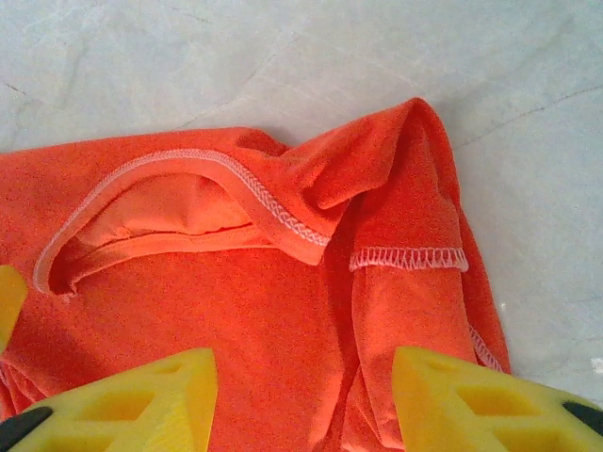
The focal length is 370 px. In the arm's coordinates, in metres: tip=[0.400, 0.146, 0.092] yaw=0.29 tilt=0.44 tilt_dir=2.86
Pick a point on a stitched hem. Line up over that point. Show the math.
Stitched hem: at (407, 257)
Where the gripper would land: (355, 286)
Gap right in the image ≈ 0.019 m
Gap up in the image ≈ 0.015 m
Image right, in the arm's axes = (cos(yaw), sin(yaw)) = (cos(0.29), sin(0.29)) = (0.958, 0.286)
Image up, in the arm's axes = (-sin(yaw), cos(yaw)) = (-0.286, 0.958)
Move = gap right × image right + gap up × image up = 0.019 × (0.958, 0.286) + 0.015 × (-0.286, 0.958) = (0.014, 0.020) m
New position = tip + move = (0.400, 0.146) + (0.014, 0.020) = (0.414, 0.166) m
Distance to move = √(0.014² + 0.020²) = 0.024 m
Lined up before moving (within 0.02 m)? 0.024 ≥ 0.02, so no
